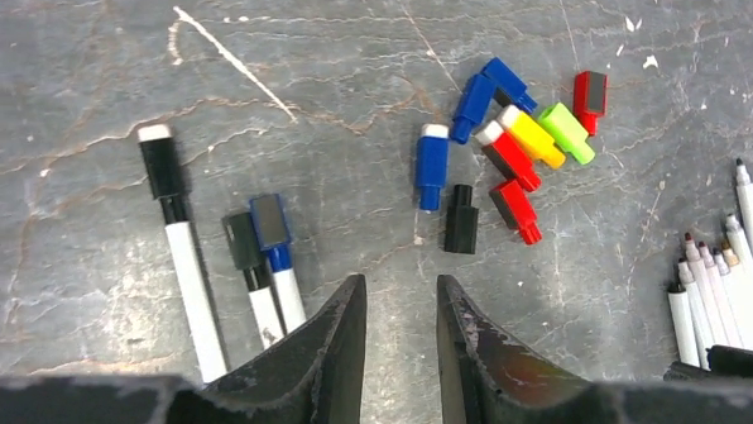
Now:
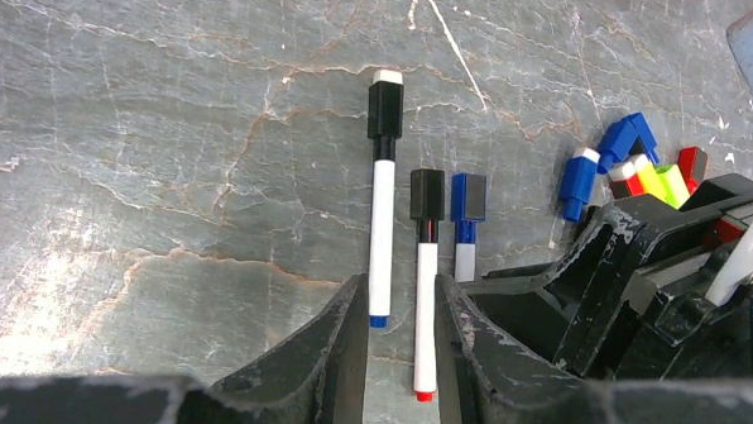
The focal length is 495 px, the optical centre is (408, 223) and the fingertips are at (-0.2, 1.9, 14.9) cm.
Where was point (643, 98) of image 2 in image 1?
[508, 32]
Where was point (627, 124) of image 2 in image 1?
[478, 79]
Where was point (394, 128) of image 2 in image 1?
[172, 187]
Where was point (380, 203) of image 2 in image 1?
[182, 267]
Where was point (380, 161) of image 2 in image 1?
[169, 225]
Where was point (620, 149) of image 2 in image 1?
[475, 112]
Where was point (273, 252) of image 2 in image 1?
[85, 349]
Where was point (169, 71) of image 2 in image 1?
out of view
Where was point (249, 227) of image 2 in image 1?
[51, 333]
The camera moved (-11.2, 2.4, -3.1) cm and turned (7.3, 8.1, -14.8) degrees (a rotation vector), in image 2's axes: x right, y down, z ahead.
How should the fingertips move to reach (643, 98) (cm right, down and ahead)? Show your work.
Same point in image 1: (508, 32)
Lens distortion: small
Without the rotation = (508, 32) rotated by (-7.3, -8.1, 14.8) degrees = (470, 125)
Parallax in x = 470 − 643 = -173 px
Pixels from centre = 470 − 408 = 62 px
Depth = (focal length × move right − pixels from centre × move ahead) / parallax = (495 × (-11.2) − 62 × (-3.1)) / (-173) = (-5544 − (-192.2)) / (-173) = -5351.8 / (-173) = 30.9 cm
Right of the camera ≈ 14.8 cm
Down from the camera ≈ -7.9 cm
Offset = (right, down, depth) − fingertips = (14.8, -7.9, 30.9) − (-0.2, 1.9, 14.9) = (15.0, -9.8, 16.0) cm
Between the fingers? no
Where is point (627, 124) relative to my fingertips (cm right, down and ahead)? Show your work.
Same point in image 1: (478, 79)
Lens distortion: small
Without the rotation = (478, 79) rotated by (-7.3, -8.1, 14.8) degrees = (432, 159)
Parallax in x = 432 − 627 = -195 px
Pixels from centre = 432 − 408 = 24 px
Depth = (focal length × move right − pixels from centre × move ahead) / parallax = (495 × (-11.2) − 24 × (-3.1)) / (-195) = (-5544 − (-74.4)) / (-195) = -5469.6 / (-195) = 28.0 cm
Right of the camera = (x − centre x) × depth / focal length = (627 − 408) × 28.0 / 495 = 12.4 cm
Down from the camera = (y − centre y) × depth / focal length = (124 − 223) × 28.0 / 495 = -5.6 cm
Offset = (right, down, depth) − fingertips = (12.4, -5.6, 28.0) − (-0.2, 1.9, 14.9) = (12.6, -7.5, 13.1) cm
Between the fingers? no
